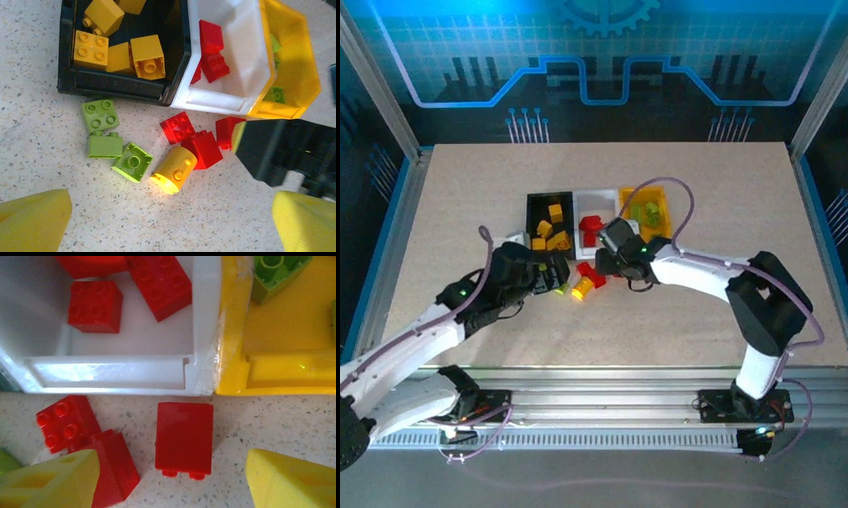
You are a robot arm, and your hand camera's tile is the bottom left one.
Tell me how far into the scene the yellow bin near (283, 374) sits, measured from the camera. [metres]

Maybe 0.10 metres.

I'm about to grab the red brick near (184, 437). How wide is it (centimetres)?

Around 3 centimetres, I'd say.

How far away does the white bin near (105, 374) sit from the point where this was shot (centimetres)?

Roughly 12 centimetres from the viewpoint.

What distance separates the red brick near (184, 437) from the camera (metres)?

Roughly 0.11 metres from the viewpoint.

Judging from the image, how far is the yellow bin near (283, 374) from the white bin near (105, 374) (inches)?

roughly 4 inches

